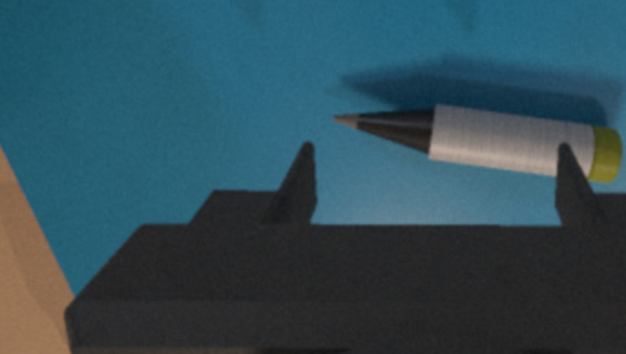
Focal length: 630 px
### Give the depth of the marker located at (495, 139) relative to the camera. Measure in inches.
about 7.4 in

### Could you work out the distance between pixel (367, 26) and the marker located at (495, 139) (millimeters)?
about 55 mm

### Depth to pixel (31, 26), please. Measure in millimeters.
about 224 mm

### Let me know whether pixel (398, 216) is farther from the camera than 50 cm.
no

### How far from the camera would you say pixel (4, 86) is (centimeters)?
about 23.7 cm

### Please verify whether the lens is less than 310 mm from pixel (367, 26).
yes

